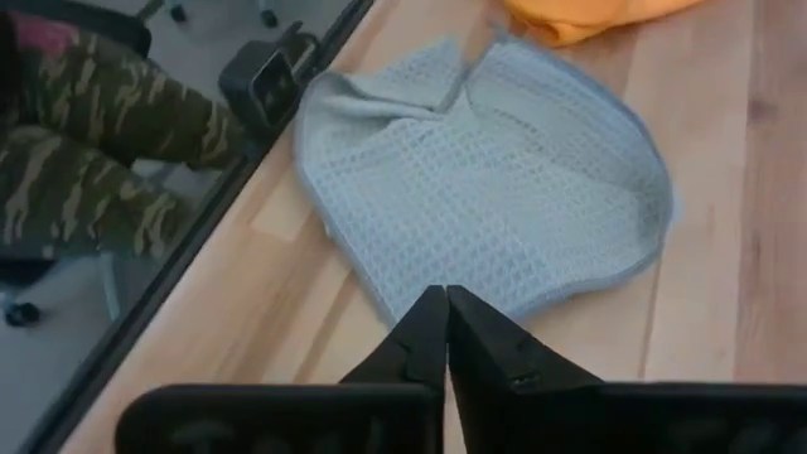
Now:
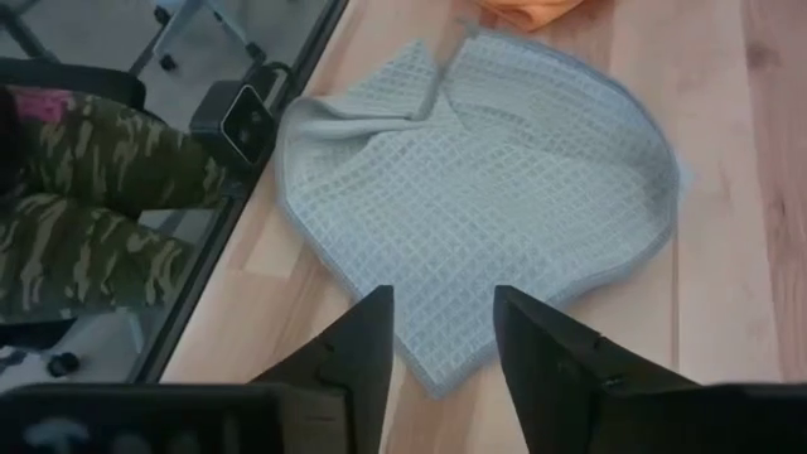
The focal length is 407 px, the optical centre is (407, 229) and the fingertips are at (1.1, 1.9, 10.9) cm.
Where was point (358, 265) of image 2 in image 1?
[364, 239]
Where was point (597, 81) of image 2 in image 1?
[610, 105]
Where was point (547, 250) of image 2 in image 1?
[544, 252]
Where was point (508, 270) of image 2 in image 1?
[506, 264]
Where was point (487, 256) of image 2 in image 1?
[488, 249]
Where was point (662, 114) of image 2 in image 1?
[666, 147]
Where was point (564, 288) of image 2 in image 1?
[554, 288]
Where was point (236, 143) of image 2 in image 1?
[262, 103]
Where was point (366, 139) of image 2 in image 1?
[386, 121]
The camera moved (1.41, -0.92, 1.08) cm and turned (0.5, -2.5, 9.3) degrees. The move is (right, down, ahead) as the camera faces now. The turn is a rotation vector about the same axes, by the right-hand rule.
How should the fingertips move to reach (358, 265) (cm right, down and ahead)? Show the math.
Same point in image 1: (364, 239)
Lens distortion: small
Corrected for the turn = (364, 239) rotated by (-0.5, 2.5, -9.3) degrees = (384, 248)
Parallax in x = 384 − 358 = 26 px
Pixels from centre = 384 − 407 = -23 px
Depth = (focal length × move right − pixels from centre × move ahead) ÷ parallax = (407 × 1.41 − (-23) × 1.08) ÷ 26 = (573.87 − (-24.84)) ÷ 26 = 598.71 ÷ 26 = 23.0 cm
Right of the camera = (x − centre x) × depth ÷ focal length = (358 − 407) × 23.0 ÷ 407 = -2.8 cm
Down from the camera = (y − centre y) × depth ÷ focal length = (265 − 229) × 23.0 ÷ 407 = 2.0 cm
Offset = (right, down, depth) − fingertips = (-2.8, 2.0, 23.0) − (1.1, 1.9, 10.9) = (-3.9, 0.1, 12.1) cm
Would closing now pinch that exact spot? no
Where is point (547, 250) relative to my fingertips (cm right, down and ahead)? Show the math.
Same point in image 1: (544, 252)
Lens distortion: small
Corrected for the turn = (544, 252) rotated by (-0.5, 2.5, -9.3) degrees = (566, 232)
Parallax in x = 566 − 547 = 19 px
Pixels from centre = 566 − 407 = 159 px
Depth = (focal length × move right − pixels from centre × move ahead) ÷ parallax = (407 × 1.41 − 159 × 1.08) ÷ 19 = (573.87 − 171.72) ÷ 19 = 402.15 ÷ 19 = 21.2 cm
Right of the camera = (x − centre x) × depth ÷ focal length = (547 − 407) × 21.2 ÷ 407 = 7.3 cm
Down from the camera = (y − centre y) × depth ÷ focal length = (250 − 229) × 21.2 ÷ 407 = 1.1 cm
Offset = (right, down, depth) − fingertips = (7.3, 1.1, 21.2) − (1.1, 1.9, 10.9) = (6.2, -0.8, 10.3) cm
Would closing now pinch that exact spot? no
